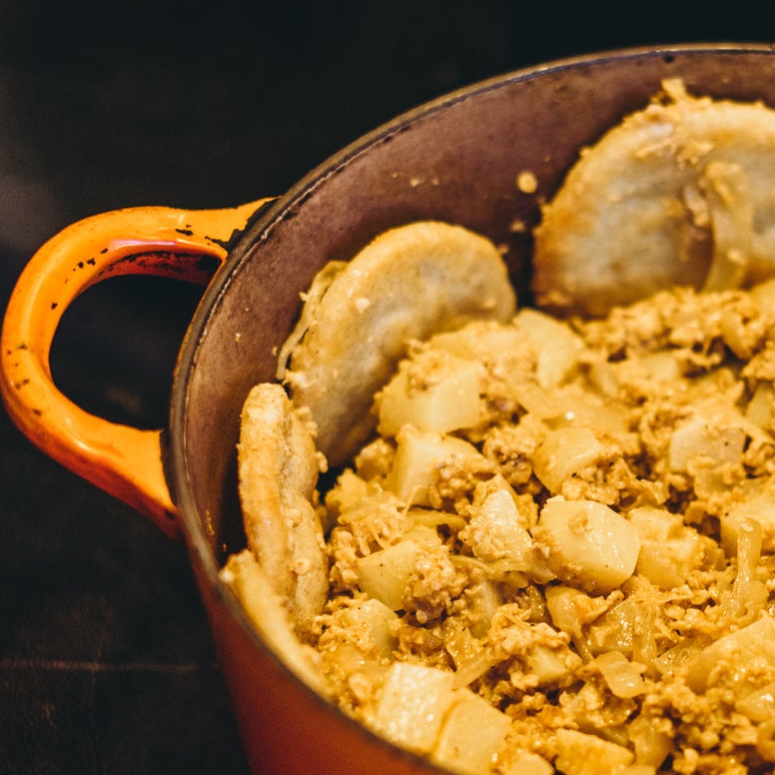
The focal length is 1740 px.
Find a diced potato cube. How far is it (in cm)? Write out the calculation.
Position in the image: (435, 397)
Edges: (379, 410), (485, 382)
Span in pixels = √((485 - 379)² + (410 - 382)²) = 110 px
Actual span ≈ 2.3 cm
Distance = focal length · actual span / span in pixels = 1740 · 2.3 / 110 = 36.4 cm
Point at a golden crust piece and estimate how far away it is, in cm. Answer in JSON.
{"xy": [683, 206], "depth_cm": 40.1}
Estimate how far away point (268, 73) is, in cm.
49.9
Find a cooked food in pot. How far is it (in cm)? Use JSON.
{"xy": [718, 468], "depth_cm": 37.1}
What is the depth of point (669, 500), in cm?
37.2
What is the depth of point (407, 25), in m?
0.50
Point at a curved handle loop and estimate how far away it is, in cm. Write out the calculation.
Position in the image: (45, 310)
Edges: (71, 470), (135, 209)
Span in pixels = √((135 - 71)² + (470 - 209)²) = 269 px
Actual span ≈ 5.1 cm
Distance = focal length · actual span / span in pixels = 1740 · 5.1 / 269 = 33.0 cm
